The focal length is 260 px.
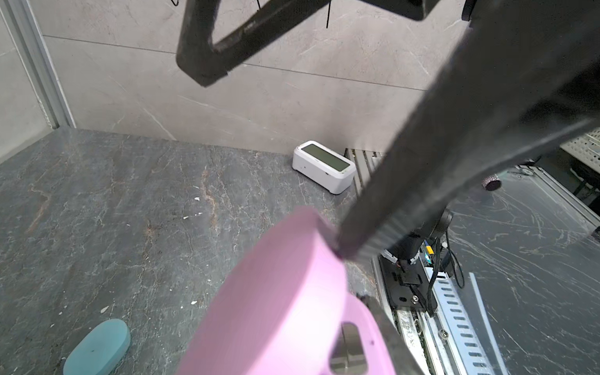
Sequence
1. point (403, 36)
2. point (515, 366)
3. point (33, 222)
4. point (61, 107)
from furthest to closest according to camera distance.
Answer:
point (61, 107), point (403, 36), point (33, 222), point (515, 366)

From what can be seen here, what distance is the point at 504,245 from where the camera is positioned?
0.507 meters

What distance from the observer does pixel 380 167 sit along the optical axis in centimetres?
4.5

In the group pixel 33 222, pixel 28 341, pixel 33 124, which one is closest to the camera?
pixel 28 341

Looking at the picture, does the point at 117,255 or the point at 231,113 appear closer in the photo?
the point at 117,255

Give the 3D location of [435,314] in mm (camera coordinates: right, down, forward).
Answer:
(48, 41, 94)

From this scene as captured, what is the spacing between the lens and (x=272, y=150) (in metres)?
0.720

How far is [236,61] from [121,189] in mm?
503

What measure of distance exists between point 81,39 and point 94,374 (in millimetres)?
623

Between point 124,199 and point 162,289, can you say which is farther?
point 124,199

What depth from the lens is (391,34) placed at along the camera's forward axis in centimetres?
54.0

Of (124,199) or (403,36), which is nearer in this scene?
(124,199)

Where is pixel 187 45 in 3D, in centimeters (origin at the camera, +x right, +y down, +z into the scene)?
(-4.2, -4.9, 9.4)

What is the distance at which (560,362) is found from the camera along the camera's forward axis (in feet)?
1.177

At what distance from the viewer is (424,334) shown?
14.37 inches

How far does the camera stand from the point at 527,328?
1.272ft

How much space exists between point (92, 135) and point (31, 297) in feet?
1.297

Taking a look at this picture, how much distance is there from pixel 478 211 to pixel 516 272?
5.78 inches

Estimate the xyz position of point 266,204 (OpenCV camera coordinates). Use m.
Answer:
(-0.064, 0.029, 0.518)

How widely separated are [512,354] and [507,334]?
0.085 feet

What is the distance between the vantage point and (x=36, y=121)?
60.8 centimetres

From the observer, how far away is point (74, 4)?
0.525 metres

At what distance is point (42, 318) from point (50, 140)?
0.427 meters
